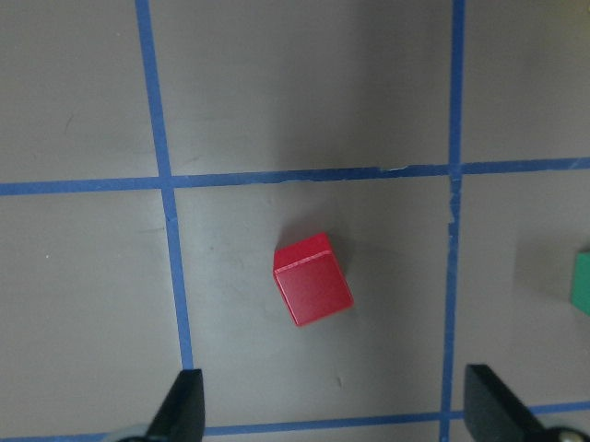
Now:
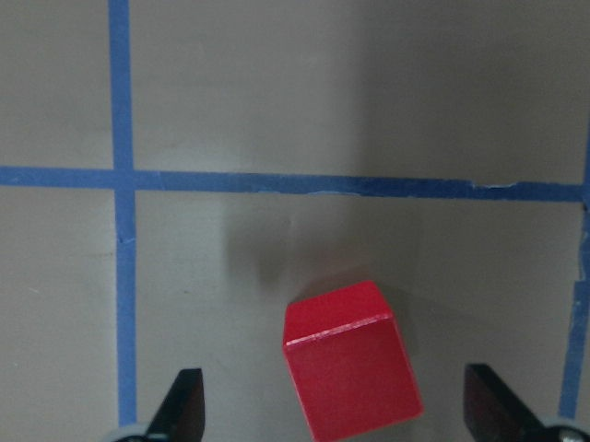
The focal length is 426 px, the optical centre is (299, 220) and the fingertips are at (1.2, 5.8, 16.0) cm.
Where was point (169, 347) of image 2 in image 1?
[204, 283]
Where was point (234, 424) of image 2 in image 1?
[250, 329]
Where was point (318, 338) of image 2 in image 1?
[291, 267]
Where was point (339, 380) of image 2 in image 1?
[305, 290]
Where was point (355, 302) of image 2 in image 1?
[311, 245]
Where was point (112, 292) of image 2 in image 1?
[166, 252]
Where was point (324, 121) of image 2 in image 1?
[286, 137]
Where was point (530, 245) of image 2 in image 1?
[418, 204]
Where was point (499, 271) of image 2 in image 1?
[401, 222]
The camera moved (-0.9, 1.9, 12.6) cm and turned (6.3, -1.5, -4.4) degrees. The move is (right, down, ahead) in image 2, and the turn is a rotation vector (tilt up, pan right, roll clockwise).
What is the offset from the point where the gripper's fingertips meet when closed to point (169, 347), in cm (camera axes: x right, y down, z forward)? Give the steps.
In image 1: (204, 283)
Lens distortion: small
Without the rotation = (204, 283) rotated by (-6.3, 1.5, 4.4) degrees = (207, 324)
Disparity in x = 207 - 169 = 38 px
Pixels from centre = 207 - 299 = -92 px
Depth = (focal length × move right - pixels from centre × move ahead) / disparity = (426 × (-0.9) - (-92) × 12.6) / 38 = (-383.4 - (-1159.2)) / 38 = 775.8 / 38 = 20.4 cm
Right of the camera = (x - centre x) × depth / focal length = (169 - 299) × 20.4 / 426 = -6.2 cm
Down from the camera = (y - centre y) × depth / focal length = (347 - 220) × 20.4 / 426 = 6.1 cm
Offset = (right, down, depth) - fingertips = (-6.2, 6.1, 20.4) - (1.2, 5.8, 16.0) = (-7.4, 0.3, 4.4) cm
Between the fingers? no
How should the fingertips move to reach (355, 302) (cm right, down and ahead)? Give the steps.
In image 1: (311, 245)
Lens distortion: small
Without the rotation = (311, 245) rotated by (-6.3, 1.5, 4.4) degrees = (319, 294)
Disparity in x = 319 - 355 = -36 px
Pixels from centre = 319 - 299 = 20 px
Depth = (focal length × move right - pixels from centre × move ahead) / disparity = (426 × (-0.9) - 20 × 12.6) / (-36) = (-383.4 - 252) / (-36) = -635.4 / (-36) = 17.6 cm
Right of the camera = (x - centre x) × depth / focal length = (355 - 299) × 17.6 / 426 = 2.3 cm
Down from the camera = (y - centre y) × depth / focal length = (302 - 220) × 17.6 / 426 = 3.4 cm
Offset = (right, down, depth) - fingertips = (2.3, 3.4, 17.6) - (1.2, 5.8, 16.0) = (1.1, -2.4, 1.6) cm
Between the fingers? no
